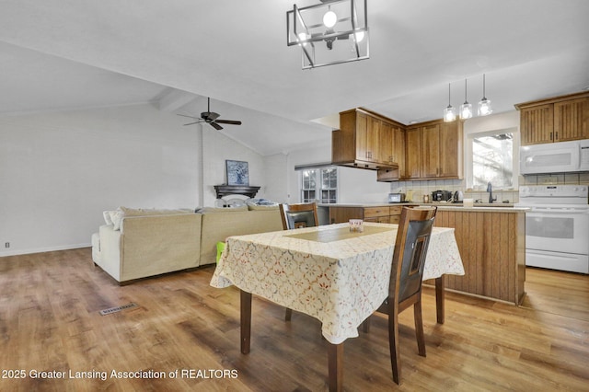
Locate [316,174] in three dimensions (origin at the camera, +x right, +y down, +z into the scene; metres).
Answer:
(0.59, -0.59, 7.63)

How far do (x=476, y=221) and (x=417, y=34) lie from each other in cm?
186

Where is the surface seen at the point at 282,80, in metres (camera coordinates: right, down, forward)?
(-0.12, -1.23, 2.99)

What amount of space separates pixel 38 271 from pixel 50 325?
2.32 m

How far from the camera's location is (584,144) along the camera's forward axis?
373 centimetres

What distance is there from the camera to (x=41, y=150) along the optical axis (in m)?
5.42

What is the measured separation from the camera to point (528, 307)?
2.54 meters

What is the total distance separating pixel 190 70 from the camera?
273 cm

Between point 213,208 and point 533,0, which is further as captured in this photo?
point 213,208

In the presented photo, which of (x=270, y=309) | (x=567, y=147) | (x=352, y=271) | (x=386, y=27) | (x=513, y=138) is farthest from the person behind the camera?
(x=513, y=138)

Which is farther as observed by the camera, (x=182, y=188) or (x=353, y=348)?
(x=182, y=188)

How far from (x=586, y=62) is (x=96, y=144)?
7978mm

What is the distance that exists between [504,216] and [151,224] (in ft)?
12.7

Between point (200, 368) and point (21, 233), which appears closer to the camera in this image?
point (200, 368)

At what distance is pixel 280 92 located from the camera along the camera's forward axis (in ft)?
11.0

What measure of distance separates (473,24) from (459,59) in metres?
0.55

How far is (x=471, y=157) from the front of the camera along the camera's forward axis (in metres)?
5.14

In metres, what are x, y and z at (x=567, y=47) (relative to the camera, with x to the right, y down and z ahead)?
(2.23, -1.22, 2.29)

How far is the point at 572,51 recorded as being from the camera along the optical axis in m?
2.64

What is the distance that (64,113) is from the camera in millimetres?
5652

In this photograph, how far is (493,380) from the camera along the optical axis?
1.55 metres

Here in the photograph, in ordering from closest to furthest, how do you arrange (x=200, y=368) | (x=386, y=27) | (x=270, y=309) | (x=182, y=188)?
(x=200, y=368) → (x=386, y=27) → (x=270, y=309) → (x=182, y=188)

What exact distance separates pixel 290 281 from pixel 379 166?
4207mm
